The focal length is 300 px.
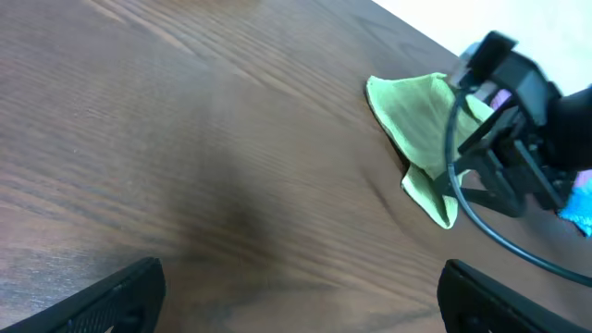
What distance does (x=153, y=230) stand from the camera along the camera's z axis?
0.197 m

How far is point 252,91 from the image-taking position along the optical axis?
11.79 inches

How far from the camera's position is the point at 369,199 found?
12.06 inches

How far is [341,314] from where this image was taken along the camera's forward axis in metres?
0.232

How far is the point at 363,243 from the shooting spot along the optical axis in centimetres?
27.5

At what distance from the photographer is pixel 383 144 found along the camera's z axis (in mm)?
360

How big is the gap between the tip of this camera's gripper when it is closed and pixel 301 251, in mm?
150

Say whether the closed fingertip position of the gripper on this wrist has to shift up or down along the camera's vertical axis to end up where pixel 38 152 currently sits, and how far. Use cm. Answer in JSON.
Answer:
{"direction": "up", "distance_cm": 4.3}

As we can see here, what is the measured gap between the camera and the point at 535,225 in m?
0.447

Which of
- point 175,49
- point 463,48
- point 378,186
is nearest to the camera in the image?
point 175,49

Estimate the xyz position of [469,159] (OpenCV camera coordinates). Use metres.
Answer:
(0.139, -0.006, 0.243)

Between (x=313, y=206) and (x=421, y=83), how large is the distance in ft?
0.981

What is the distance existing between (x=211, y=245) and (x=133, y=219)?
0.174 ft

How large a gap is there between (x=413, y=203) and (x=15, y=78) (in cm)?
36.1

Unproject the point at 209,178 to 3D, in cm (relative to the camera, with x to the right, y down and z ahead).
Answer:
(-6.9, 0.9, 23.4)

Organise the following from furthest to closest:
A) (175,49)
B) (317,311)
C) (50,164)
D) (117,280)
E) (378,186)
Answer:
(378,186) > (175,49) > (317,311) > (50,164) > (117,280)

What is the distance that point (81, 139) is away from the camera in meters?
0.202

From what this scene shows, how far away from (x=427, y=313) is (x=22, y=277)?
29.7 centimetres

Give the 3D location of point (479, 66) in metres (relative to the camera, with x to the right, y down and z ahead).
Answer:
(0.136, -0.076, 0.223)

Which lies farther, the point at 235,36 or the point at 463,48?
the point at 463,48

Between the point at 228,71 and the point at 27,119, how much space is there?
162 millimetres

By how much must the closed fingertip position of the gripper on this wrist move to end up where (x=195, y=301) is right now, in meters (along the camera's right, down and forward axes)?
(-0.064, 0.051, 0.094)

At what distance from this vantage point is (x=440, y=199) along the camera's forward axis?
35.9 cm

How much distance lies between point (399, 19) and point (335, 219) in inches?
18.90

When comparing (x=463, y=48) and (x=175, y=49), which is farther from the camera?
(x=463, y=48)

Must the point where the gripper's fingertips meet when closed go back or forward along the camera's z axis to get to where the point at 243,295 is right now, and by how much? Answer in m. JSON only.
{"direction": "forward", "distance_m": 0.109}
